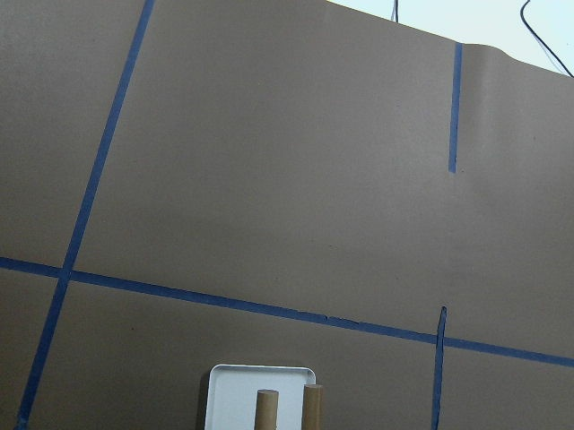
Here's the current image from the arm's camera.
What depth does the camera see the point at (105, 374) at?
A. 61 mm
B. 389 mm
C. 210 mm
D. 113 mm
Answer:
B
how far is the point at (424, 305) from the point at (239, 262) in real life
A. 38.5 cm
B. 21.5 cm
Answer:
B
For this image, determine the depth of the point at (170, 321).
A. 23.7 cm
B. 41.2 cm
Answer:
B
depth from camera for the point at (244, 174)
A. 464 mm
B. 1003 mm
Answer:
A
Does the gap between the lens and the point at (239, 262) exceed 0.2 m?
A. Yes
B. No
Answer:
A
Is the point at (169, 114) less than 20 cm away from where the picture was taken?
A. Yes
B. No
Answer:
B
